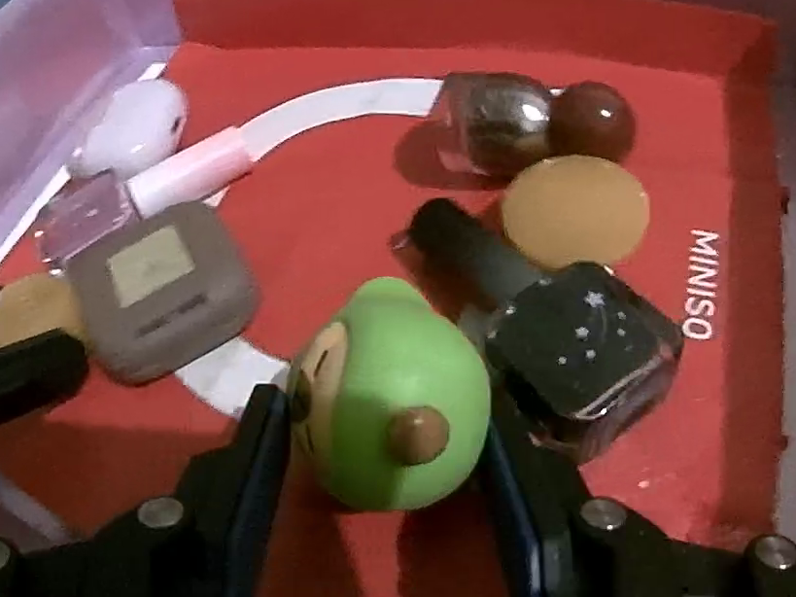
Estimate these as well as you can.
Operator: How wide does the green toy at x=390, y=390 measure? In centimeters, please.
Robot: about 3.4 centimeters
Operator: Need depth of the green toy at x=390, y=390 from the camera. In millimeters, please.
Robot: about 87 millimeters
